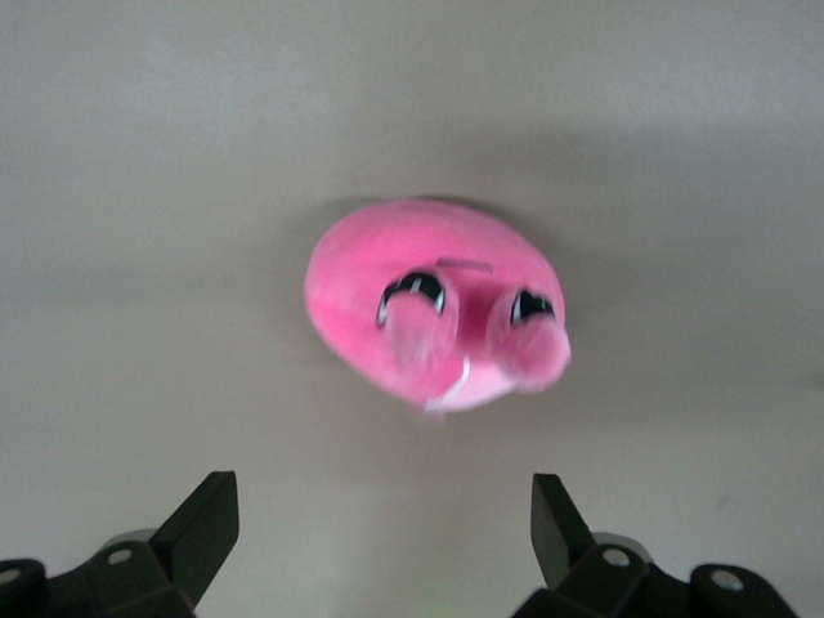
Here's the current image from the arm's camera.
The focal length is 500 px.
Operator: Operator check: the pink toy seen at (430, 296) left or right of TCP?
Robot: To line up with the pink toy seen at (430, 296), the gripper must shift right.
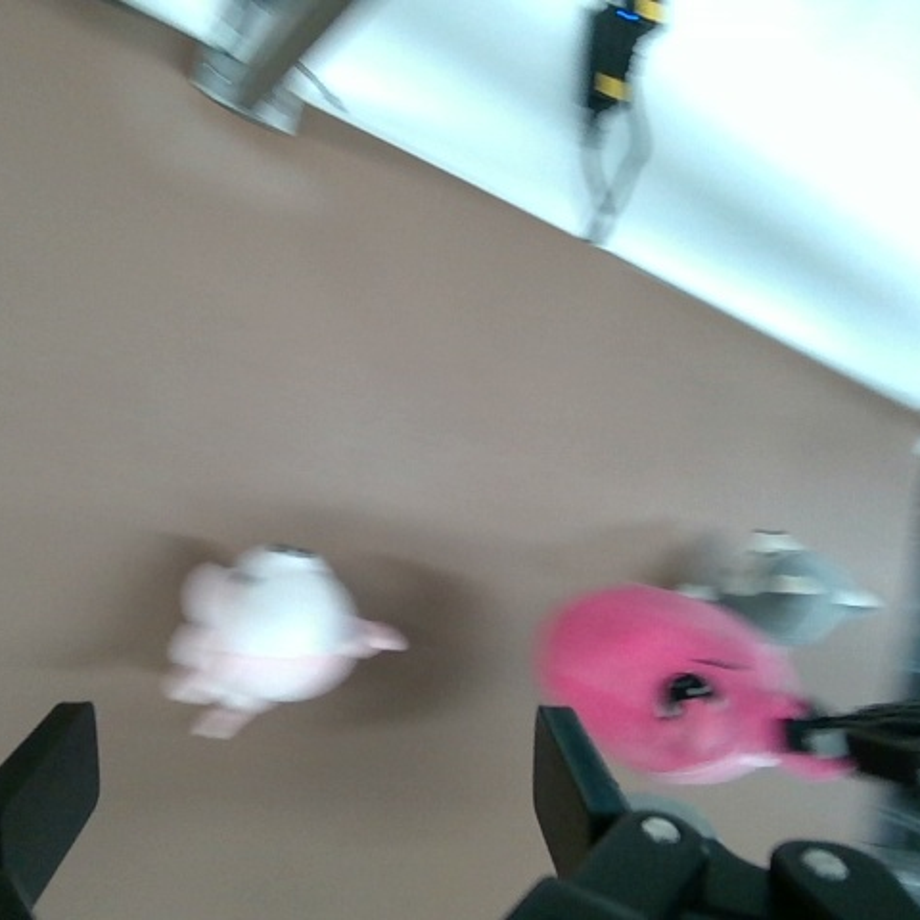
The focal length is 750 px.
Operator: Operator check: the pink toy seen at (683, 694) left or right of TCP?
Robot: To line up with the pink toy seen at (683, 694), the gripper must shift right.
